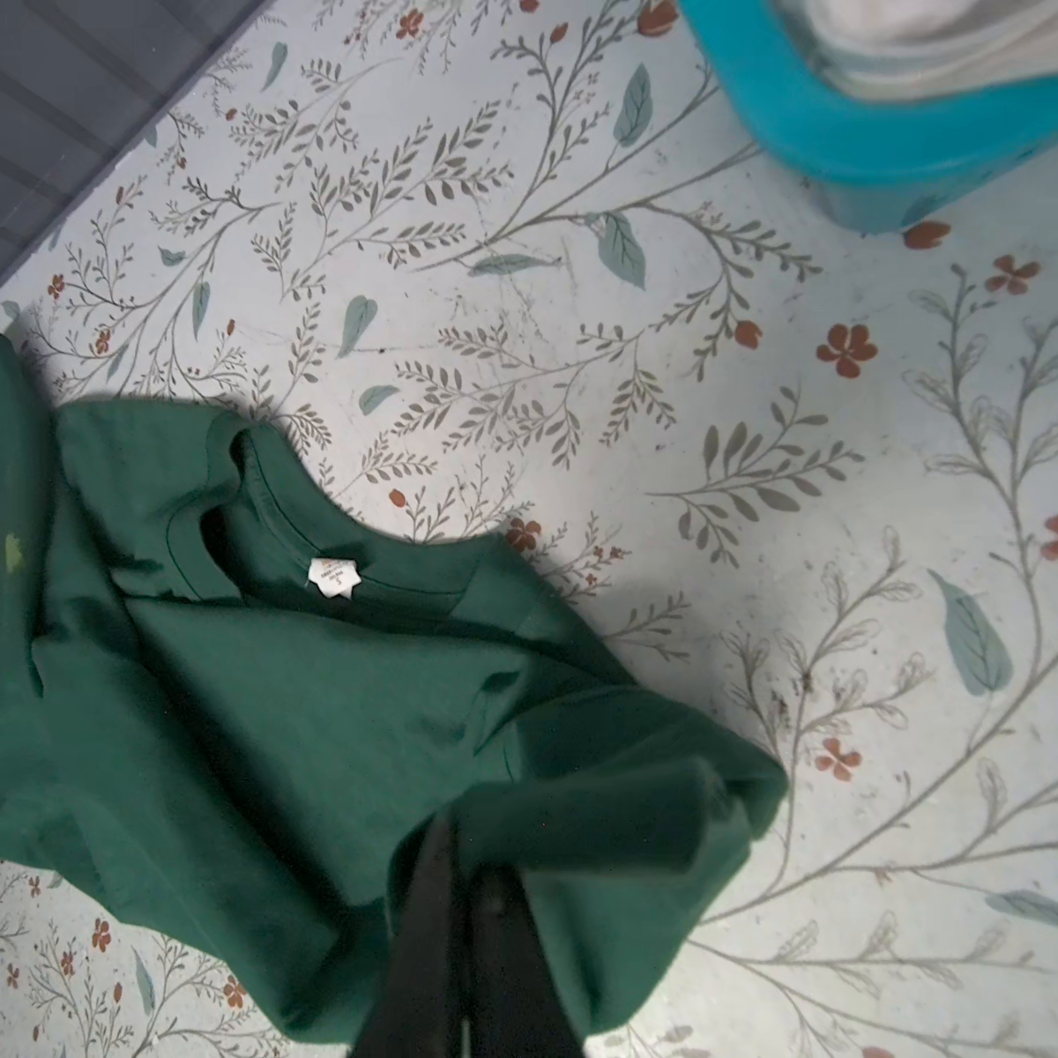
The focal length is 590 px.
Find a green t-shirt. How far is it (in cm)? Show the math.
Position in the image: (186, 733)
Edges: (170, 935), (395, 540)
Size in the image = √((395 − 170)² + (935 − 540)²) = 455 px
True size ≈ 21.4 cm
Depth = focal length × true size ÷ size in the image = 590 × 21.4 ÷ 455 = 27.7 cm
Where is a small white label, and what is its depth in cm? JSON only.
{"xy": [333, 575], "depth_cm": 27.5}
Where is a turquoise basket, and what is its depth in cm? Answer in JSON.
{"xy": [891, 160], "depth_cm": 10.5}
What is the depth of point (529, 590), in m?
0.225
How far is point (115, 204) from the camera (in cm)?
39.6
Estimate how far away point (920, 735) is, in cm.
17.9
